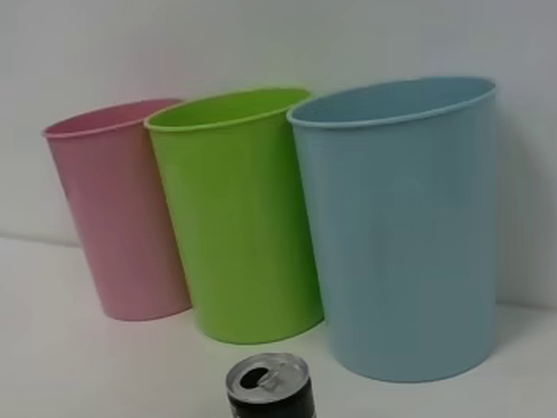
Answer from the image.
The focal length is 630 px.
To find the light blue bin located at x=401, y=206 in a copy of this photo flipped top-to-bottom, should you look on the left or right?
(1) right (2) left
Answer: 1
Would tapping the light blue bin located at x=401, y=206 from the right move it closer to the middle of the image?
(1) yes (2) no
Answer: 1
